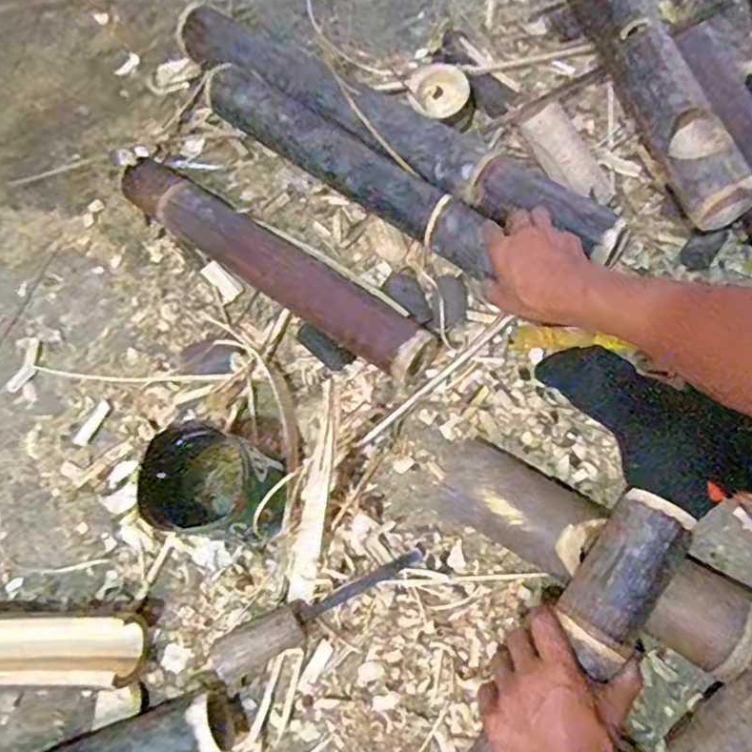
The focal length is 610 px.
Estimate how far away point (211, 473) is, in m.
0.542
